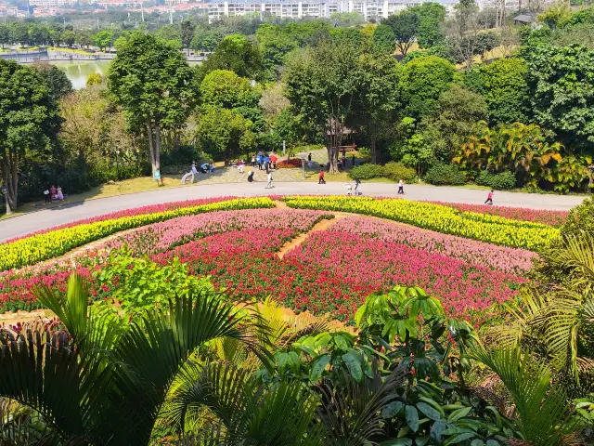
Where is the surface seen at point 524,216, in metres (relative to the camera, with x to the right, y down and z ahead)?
(8.35, -0.26, 21.19)

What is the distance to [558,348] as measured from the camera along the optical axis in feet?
16.8

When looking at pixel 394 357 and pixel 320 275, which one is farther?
pixel 320 275

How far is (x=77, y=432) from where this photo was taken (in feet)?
11.1

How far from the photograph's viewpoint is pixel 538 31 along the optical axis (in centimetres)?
5381

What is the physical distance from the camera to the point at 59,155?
2742cm

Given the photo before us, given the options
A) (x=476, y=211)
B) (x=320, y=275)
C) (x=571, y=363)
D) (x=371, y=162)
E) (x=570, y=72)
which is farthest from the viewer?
(x=371, y=162)

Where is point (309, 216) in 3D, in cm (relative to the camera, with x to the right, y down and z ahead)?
(44, -21, 2023)

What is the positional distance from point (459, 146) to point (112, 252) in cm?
2499

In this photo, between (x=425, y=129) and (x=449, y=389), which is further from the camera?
(x=425, y=129)

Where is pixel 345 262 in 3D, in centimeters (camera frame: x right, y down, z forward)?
(134, 108, 1584)

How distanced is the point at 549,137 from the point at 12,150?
24.4 meters

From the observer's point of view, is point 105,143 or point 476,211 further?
point 105,143

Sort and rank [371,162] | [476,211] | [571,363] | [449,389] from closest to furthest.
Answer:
[449,389] → [571,363] → [476,211] → [371,162]

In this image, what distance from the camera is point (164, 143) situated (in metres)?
36.1

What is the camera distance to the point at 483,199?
26.9m

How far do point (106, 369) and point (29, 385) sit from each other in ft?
1.40

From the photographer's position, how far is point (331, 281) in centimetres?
1422

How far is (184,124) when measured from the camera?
33719 millimetres

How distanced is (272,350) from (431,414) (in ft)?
6.73

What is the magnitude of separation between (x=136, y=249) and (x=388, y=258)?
7.39 meters

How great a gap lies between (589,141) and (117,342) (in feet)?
92.1

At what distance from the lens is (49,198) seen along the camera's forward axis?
26484 millimetres
